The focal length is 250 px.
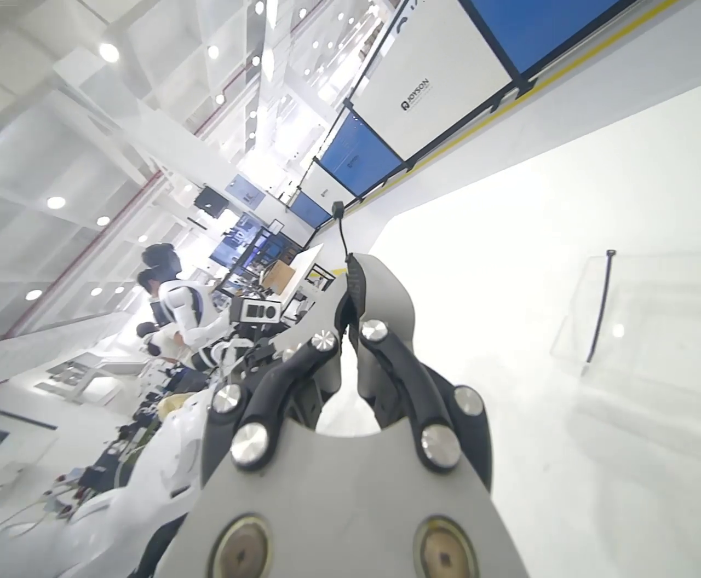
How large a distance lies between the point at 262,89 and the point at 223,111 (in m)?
0.83

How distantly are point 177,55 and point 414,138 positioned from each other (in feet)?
11.87

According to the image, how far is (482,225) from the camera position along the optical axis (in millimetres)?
413

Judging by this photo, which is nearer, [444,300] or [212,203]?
[444,300]

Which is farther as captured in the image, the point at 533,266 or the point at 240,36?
the point at 240,36

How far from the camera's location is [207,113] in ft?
14.25

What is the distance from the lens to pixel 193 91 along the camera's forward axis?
13.147 ft

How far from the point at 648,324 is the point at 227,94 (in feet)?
19.46

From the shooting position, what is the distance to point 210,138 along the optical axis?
14.670ft

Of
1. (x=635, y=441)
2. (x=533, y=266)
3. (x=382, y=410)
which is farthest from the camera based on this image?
(x=533, y=266)

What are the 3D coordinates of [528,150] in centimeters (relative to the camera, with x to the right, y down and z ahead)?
(104.0, -78.3, 158.1)

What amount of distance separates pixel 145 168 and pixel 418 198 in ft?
15.43

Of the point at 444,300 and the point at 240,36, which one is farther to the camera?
the point at 240,36

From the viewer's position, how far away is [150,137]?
3.24m

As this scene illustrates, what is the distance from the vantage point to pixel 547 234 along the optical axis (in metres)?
0.30

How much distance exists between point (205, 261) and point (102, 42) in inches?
124.91

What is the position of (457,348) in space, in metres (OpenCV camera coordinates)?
(0.115, 0.101, 0.314)

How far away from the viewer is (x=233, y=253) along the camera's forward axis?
4.38 meters

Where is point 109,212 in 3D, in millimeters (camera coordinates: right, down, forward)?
(-4375, -978, 4107)

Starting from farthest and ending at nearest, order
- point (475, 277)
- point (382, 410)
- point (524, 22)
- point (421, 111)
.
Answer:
point (421, 111), point (524, 22), point (475, 277), point (382, 410)

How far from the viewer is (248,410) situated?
6.4 cm

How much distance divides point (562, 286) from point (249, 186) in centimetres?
499.1

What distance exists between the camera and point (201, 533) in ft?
0.15
